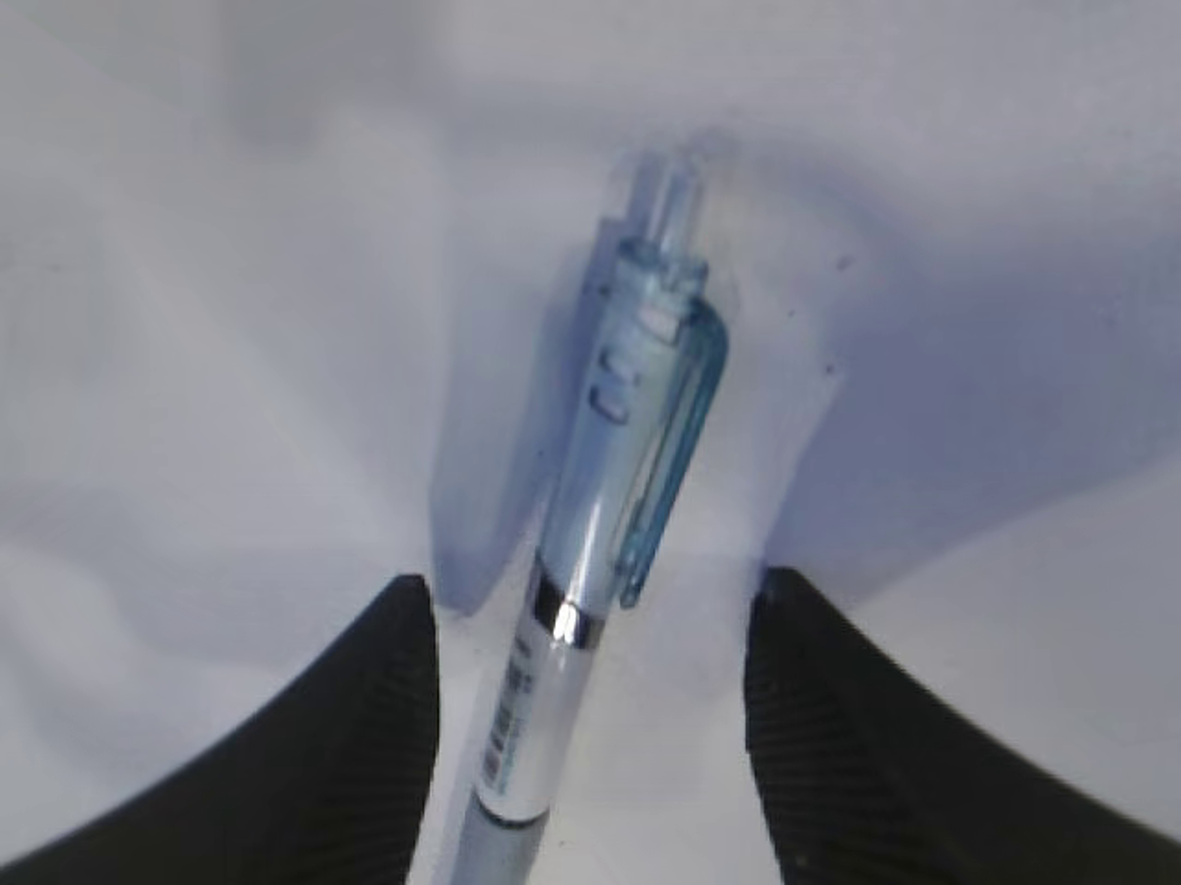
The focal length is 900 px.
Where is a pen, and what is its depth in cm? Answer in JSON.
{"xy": [657, 358], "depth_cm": 10.2}
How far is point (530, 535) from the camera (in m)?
0.122
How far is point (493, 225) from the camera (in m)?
0.106
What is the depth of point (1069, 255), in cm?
9.8
